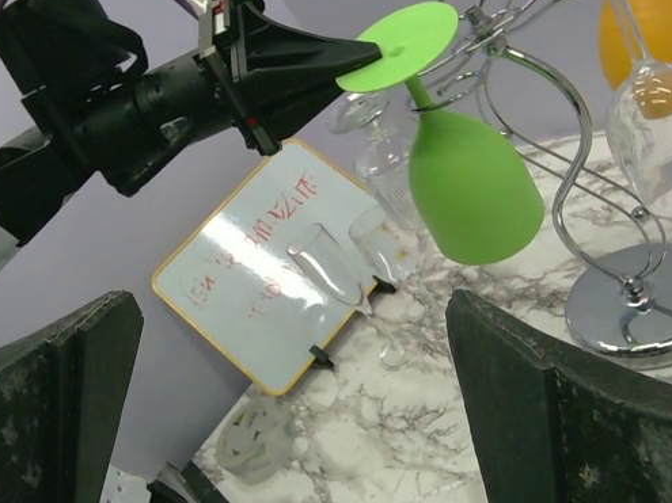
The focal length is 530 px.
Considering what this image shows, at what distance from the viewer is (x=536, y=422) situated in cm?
9.3

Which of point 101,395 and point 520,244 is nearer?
point 101,395

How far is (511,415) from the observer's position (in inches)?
4.13

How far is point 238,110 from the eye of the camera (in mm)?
318

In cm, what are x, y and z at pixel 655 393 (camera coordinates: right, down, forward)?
(4.5, 2.0, 7.7)

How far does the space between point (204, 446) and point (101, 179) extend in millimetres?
454

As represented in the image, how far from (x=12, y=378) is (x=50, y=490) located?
2.7 cm

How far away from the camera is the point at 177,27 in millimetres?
877

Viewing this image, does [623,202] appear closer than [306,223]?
Yes

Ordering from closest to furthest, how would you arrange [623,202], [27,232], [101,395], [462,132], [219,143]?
[101,395]
[462,132]
[27,232]
[623,202]
[219,143]

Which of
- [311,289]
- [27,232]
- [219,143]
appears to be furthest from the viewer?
[219,143]

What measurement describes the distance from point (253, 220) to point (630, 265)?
0.538m

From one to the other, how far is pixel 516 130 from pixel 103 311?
34.79 inches

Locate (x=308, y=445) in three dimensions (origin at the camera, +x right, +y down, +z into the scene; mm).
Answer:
(-36, 251, 695)

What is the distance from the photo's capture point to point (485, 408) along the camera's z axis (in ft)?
0.393

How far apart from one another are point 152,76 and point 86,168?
7.9cm

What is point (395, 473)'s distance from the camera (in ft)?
1.887

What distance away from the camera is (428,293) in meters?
0.772

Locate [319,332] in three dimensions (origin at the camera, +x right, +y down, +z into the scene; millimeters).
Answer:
(-25, 122, 804)

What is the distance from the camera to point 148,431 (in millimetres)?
857

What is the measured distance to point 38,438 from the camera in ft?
0.306

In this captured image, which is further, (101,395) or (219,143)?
(219,143)

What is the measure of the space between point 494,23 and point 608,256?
313mm
